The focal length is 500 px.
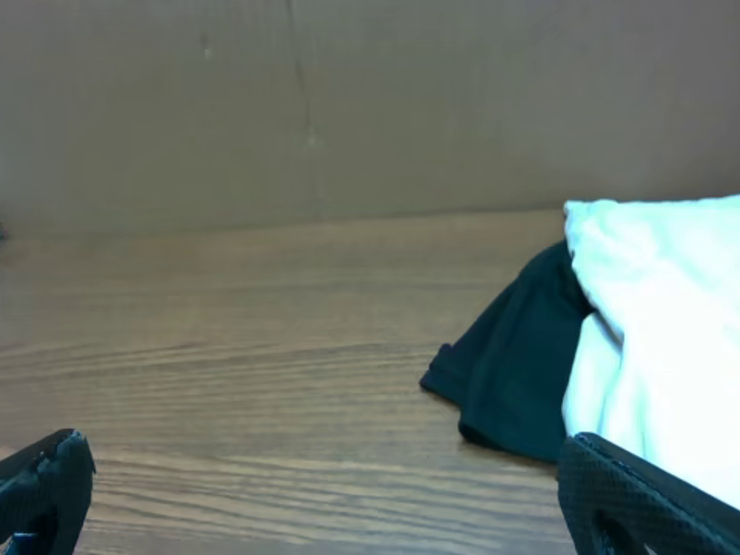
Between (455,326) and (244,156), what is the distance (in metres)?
0.338

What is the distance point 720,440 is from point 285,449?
23.5cm

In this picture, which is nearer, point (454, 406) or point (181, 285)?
point (454, 406)

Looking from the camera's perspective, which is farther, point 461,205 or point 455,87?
point 461,205

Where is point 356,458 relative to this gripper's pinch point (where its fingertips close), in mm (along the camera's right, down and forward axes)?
(0, 79, 219)

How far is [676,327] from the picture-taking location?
0.308 m

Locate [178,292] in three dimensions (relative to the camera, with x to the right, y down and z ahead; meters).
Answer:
(-0.203, 0.016, 0.512)

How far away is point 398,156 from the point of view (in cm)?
58.8

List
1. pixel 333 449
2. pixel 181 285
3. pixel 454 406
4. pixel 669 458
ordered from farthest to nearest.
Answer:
pixel 181 285, pixel 454 406, pixel 333 449, pixel 669 458

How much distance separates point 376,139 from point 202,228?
0.855 feet

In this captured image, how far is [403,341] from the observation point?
1.359ft

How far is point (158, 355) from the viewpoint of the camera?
1.377 feet

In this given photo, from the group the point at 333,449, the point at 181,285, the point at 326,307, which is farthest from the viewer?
the point at 181,285

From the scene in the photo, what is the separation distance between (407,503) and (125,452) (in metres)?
0.193

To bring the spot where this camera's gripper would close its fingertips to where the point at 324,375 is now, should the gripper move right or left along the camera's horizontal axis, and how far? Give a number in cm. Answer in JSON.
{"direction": "left", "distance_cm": 2.7}

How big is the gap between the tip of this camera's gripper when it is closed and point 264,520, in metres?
0.218

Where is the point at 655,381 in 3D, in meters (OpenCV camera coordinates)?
(0.147, 0.054, 0.272)

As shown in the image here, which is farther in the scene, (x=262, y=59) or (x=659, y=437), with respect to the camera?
(x=262, y=59)

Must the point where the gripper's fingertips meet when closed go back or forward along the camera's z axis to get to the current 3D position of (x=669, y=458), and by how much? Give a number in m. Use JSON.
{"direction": "forward", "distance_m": 0.147}

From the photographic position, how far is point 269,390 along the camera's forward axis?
1.222ft

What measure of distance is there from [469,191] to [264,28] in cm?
29.5

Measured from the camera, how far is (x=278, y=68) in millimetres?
539

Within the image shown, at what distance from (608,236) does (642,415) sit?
0.697 ft

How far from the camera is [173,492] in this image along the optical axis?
29.8cm

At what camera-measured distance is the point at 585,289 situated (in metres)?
0.368

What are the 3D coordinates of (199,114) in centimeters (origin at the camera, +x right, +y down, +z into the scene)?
(-20.1, -19.2, 57.1)

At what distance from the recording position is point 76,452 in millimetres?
85
